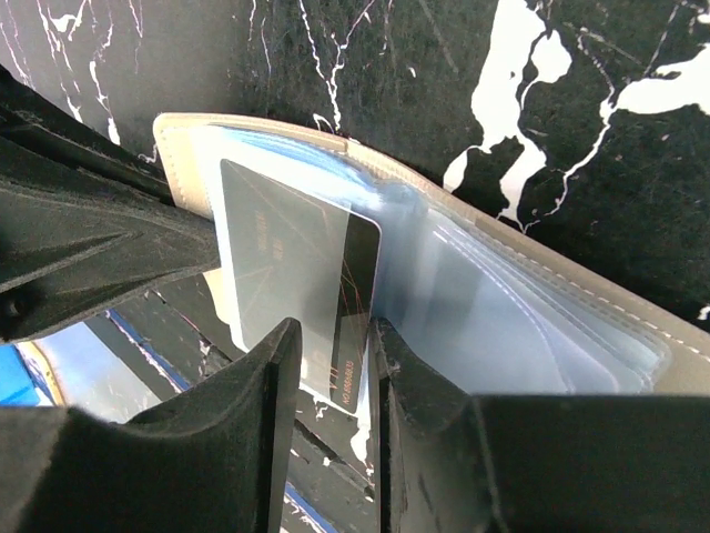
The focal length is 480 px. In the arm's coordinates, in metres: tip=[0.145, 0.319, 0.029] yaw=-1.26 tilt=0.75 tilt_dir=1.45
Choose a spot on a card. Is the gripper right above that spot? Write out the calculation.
Card: pixel (286, 245)
Where the gripper would land: (334, 326)
Error right in the image ~ -0.015 m
Error up in the image ~ 0.024 m
Image right, in the arm's axes = (cos(yaw), sin(yaw)) = (cos(-1.26), sin(-1.26)) = (0.306, -0.952)
Image up, in the arm's axes = (-sin(yaw), cos(yaw)) = (0.952, 0.306)
Move = error right * image right + error up * image up = -0.015 * (0.306, -0.952) + 0.024 * (0.952, 0.306) = (0.018, 0.022) m
Goal = tip + move = (0.145, 0.319) + (0.018, 0.022) = (0.163, 0.341) m
Length of the move = sqrt(0.018**2 + 0.022**2) = 0.028 m
Lined up (within 0.02 m)? 0.028 >= 0.02, so no
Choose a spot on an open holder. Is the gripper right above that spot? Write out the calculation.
Open holder: pixel (574, 334)
Where the gripper would land: (334, 326)
Error right in the image ~ 0.065 m
Error up in the image ~ 0.026 m
Image right, in the arm's axes = (cos(yaw), sin(yaw)) = (cos(-1.26), sin(-1.26)) = (0.306, -0.952)
Image up, in the arm's axes = (-sin(yaw), cos(yaw)) = (0.952, 0.306)
Move = error right * image right + error up * image up = 0.065 * (0.306, -0.952) + 0.026 * (0.952, 0.306) = (0.045, -0.054) m
Goal = tip + move = (0.145, 0.319) + (0.045, -0.054) = (0.190, 0.265) m
Length of the move = sqrt(0.045**2 + (-0.054)**2) = 0.070 m
Lined up (within 0.02 m)? 0.070 >= 0.02, so no
